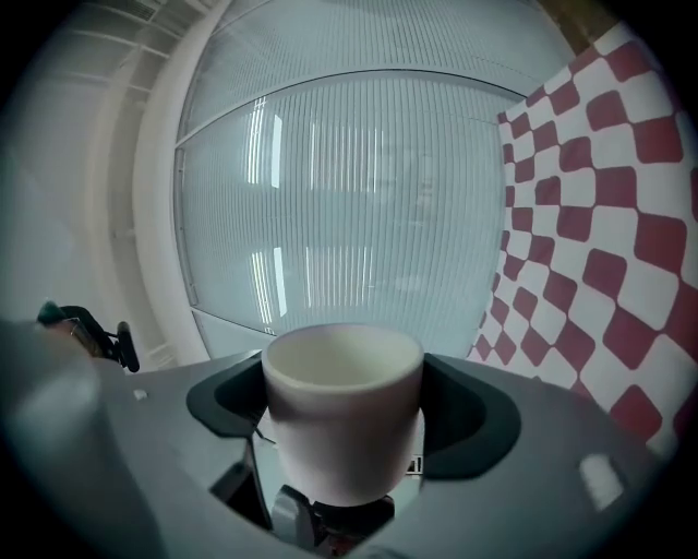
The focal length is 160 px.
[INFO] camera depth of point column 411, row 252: 0.500 metres
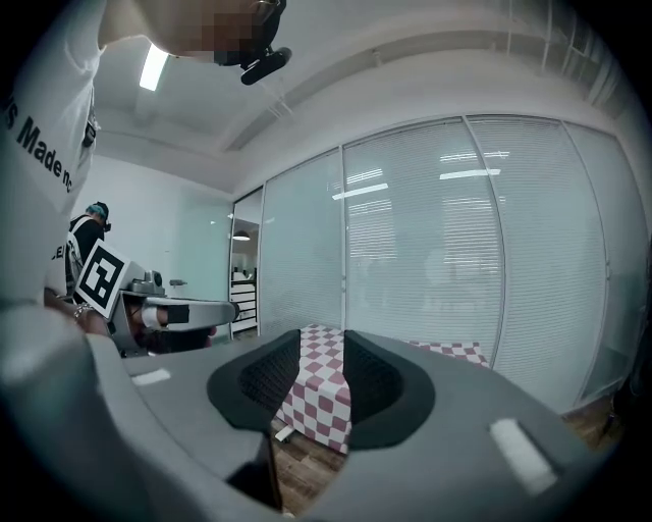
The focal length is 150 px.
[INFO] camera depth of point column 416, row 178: 0.911 metres
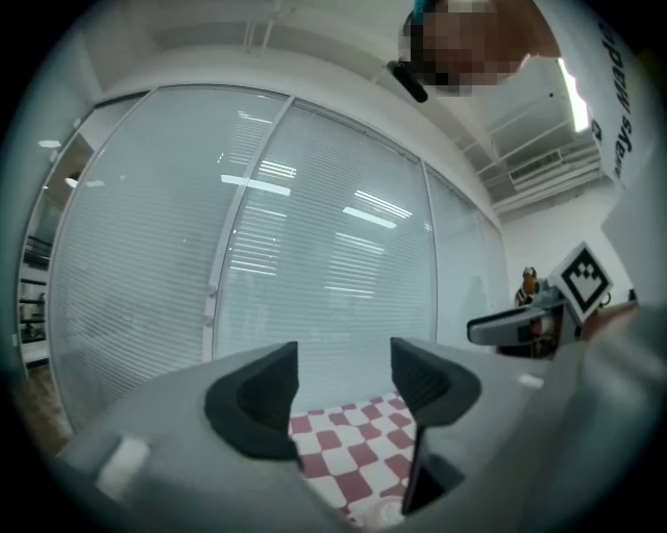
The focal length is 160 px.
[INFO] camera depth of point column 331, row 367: 0.545 metres
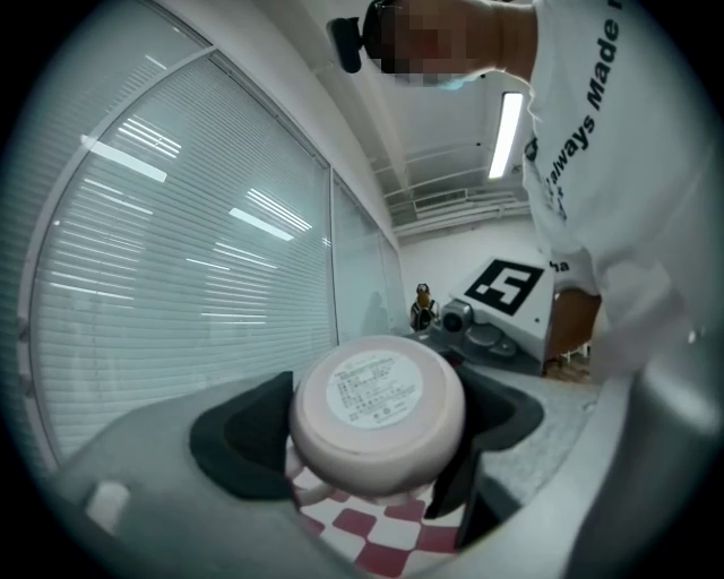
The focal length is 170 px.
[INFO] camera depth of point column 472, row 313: 0.122 metres
